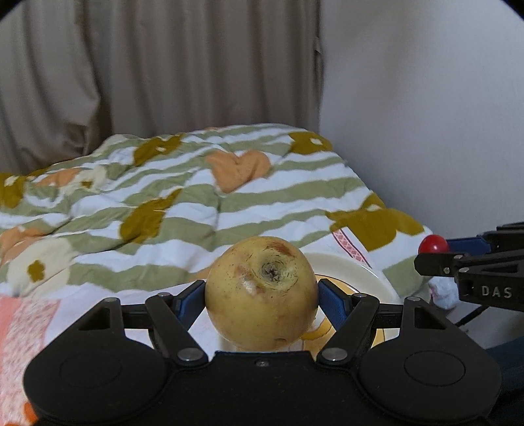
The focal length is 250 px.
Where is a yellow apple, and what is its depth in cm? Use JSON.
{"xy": [261, 286], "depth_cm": 11.8}
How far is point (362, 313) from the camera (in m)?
0.086
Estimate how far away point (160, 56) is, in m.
0.874
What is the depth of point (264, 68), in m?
1.084
